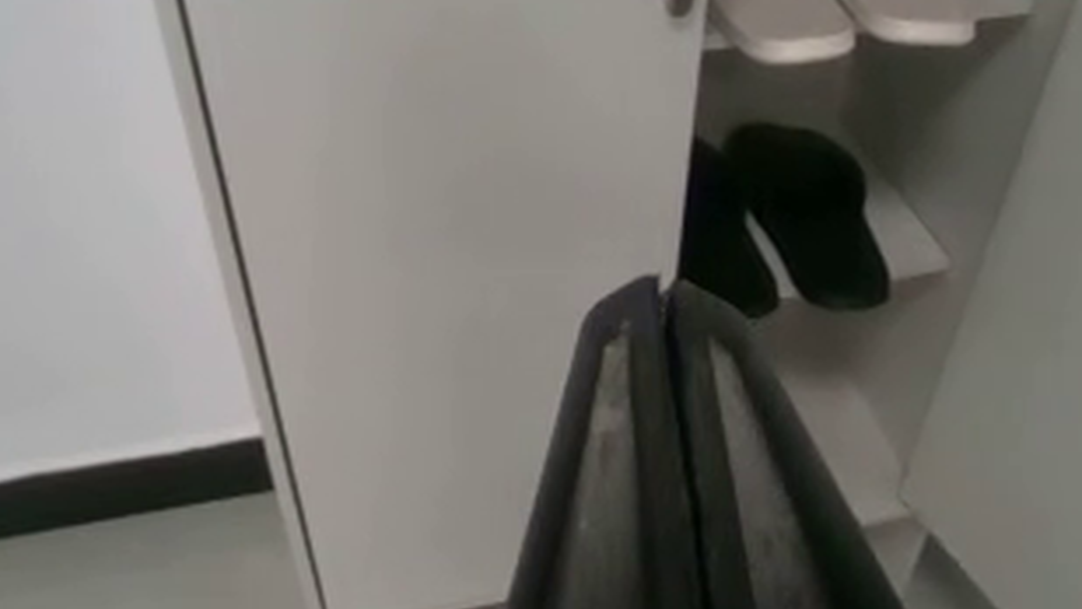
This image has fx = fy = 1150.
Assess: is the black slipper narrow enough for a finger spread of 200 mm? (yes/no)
Yes.
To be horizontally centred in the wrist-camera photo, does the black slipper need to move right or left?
left
